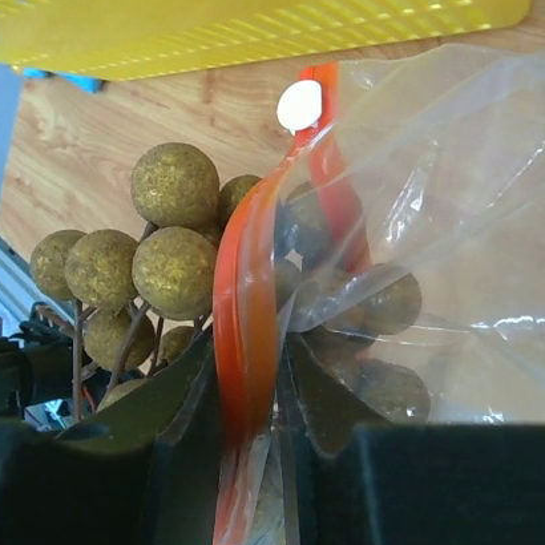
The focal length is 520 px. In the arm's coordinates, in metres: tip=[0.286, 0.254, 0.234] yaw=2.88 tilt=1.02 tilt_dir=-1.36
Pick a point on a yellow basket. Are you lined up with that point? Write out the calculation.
Yellow basket: at (112, 16)
Going straight down, the gripper lands at: (437, 305)
Error right in the image ≈ -0.149 m
Error up in the image ≈ 0.160 m
Image right, in the arm's axes = (cos(yaw), sin(yaw)) = (cos(2.88), sin(2.88)) = (-0.966, 0.259)
Image up, in the arm's axes = (-sin(yaw), cos(yaw)) = (-0.259, -0.966)
Move = error right · image right + error up · image up = -0.149 · (-0.966, 0.259) + 0.160 · (-0.259, -0.966) = (0.102, -0.193) m
Goal = tip + move = (0.286, 0.254) + (0.102, -0.193) = (0.388, 0.061) m
Distance to move = √(0.102² + (-0.193)²) = 0.218 m
Lined up (within 0.02 m)? 0.218 ≥ 0.02, so no
